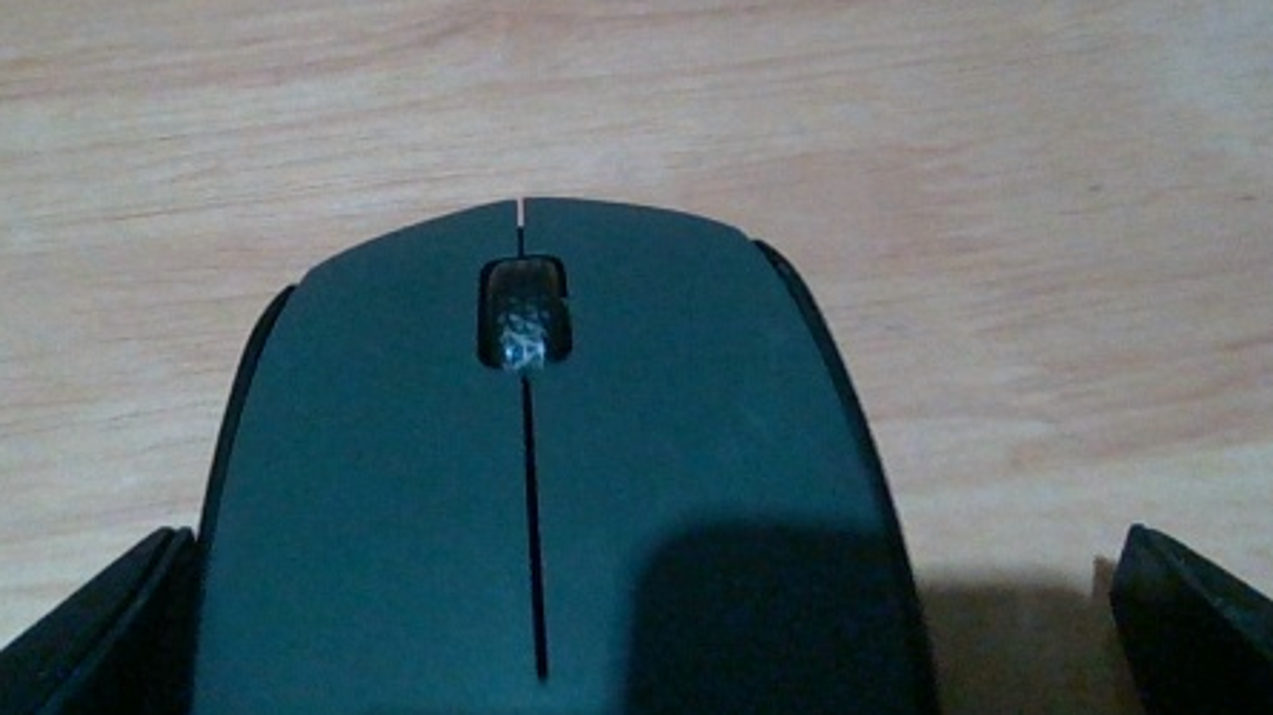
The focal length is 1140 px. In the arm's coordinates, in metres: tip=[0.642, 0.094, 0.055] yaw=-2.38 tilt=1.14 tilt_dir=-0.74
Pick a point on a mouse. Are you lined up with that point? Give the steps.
Mouse: pixel (562, 613)
Spot straight below the gripper: (628, 563)
Gap right in the image ≈ -0.004 m
Gap up in the image ≈ -0.010 m
Image right, in the arm's axes = (cos(yaw), sin(yaw)) = (cos(-2.38), sin(-2.38)) = (-0.724, -0.690)
Image up, in the arm's axes = (-sin(yaw), cos(yaw)) = (0.690, -0.724)
Move = gap right · image right + gap up · image up = -0.004 · (-0.724, -0.690) + (-0.010) · (0.690, -0.724) = (-0.004, 0.010) m
New position = tip + move = (0.642, 0.094) + (-0.004, 0.010) = (0.638, 0.104) m
Length of the move = √((-0.004)² + 0.010²) = 0.011 m
Lined up (within 0.02 m)? 0.011 < 0.02, so yes
